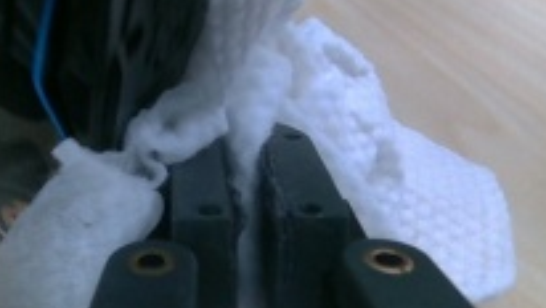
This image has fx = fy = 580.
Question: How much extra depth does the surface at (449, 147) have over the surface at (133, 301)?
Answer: about 12 cm

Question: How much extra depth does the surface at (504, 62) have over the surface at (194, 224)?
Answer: about 13 cm

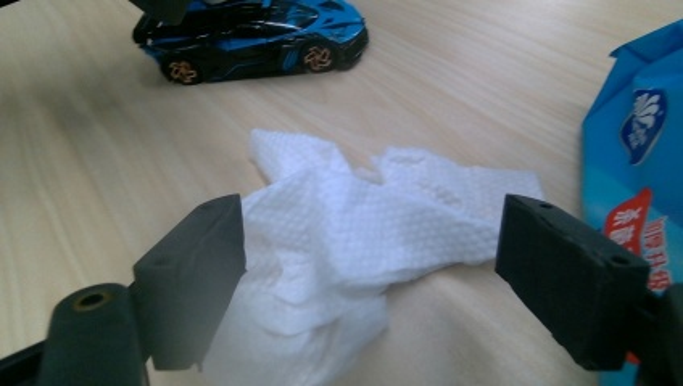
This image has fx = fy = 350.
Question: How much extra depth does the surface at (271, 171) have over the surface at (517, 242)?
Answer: about 8 cm

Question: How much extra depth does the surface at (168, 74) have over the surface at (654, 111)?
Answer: about 11 cm

